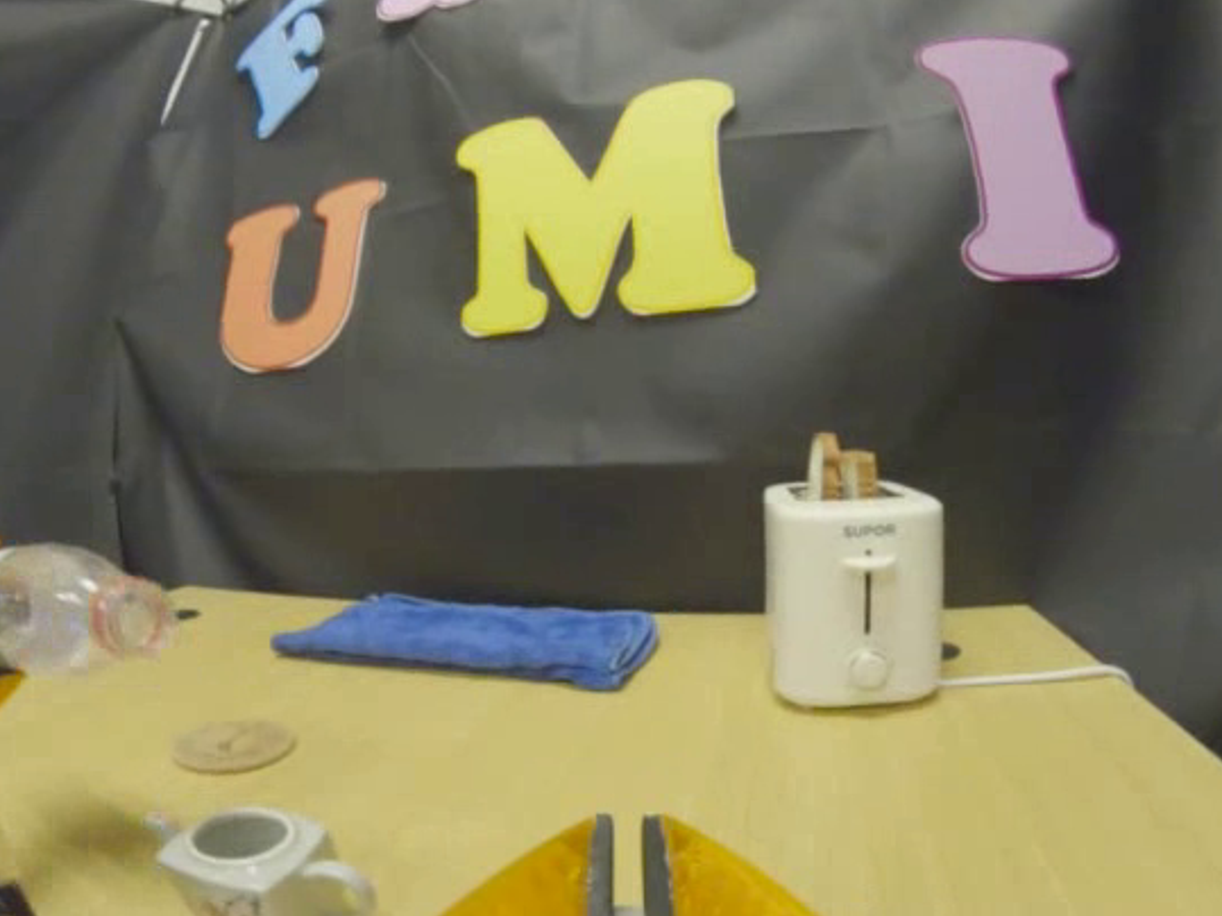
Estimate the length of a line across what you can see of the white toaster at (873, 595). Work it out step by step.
Physical span: about 12.4 cm
Edges: (767, 595), (942, 595)
Apparent span = 942 - 767 = 175 px
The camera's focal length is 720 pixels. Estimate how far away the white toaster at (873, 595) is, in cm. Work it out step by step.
Distance from the camera = focal length * physical span / apparent span = 720 * 12.4 / 175 = 51.0 cm
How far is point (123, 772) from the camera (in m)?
0.364
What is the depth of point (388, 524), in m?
0.864
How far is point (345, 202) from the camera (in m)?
0.891
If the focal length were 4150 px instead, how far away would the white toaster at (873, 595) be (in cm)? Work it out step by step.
Distance from the camera = focal length * physical span / apparent span = 4150 * 12.4 / 175 = 294.1 cm
